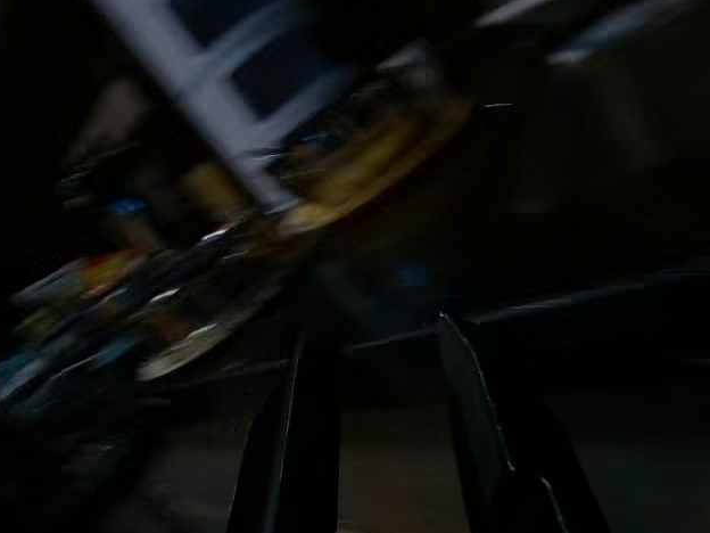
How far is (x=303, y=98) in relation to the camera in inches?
23.96

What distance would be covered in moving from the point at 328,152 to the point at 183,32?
0.336 metres

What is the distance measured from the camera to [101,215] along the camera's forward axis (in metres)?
0.899

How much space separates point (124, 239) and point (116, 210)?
2.50 inches

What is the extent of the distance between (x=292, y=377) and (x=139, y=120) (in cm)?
100.6

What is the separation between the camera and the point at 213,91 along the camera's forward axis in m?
0.610

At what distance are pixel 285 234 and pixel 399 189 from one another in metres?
0.113

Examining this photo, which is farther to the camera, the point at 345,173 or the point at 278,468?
the point at 345,173

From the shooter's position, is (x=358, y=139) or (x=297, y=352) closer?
(x=297, y=352)

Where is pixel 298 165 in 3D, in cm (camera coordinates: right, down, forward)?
(-5.0, -9.0, 40.5)

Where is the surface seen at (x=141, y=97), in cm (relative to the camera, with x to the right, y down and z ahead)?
(-42.6, -33.7, 90.2)

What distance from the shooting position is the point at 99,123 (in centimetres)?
95.6

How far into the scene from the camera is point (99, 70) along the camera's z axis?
88.9cm

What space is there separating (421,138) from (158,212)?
0.676 metres

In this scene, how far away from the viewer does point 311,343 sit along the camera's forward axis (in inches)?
3.65

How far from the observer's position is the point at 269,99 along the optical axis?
610mm

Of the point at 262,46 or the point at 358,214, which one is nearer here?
the point at 358,214

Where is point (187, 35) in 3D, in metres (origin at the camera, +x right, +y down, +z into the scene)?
(-0.214, -0.294, 0.576)

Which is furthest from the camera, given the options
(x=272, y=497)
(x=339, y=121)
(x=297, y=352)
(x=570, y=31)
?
(x=570, y=31)

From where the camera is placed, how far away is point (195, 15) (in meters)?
0.564

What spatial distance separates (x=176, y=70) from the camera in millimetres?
605

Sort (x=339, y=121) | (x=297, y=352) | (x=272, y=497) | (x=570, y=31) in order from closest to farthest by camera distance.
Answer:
(x=272, y=497)
(x=297, y=352)
(x=339, y=121)
(x=570, y=31)

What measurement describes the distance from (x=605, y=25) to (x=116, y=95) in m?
0.866
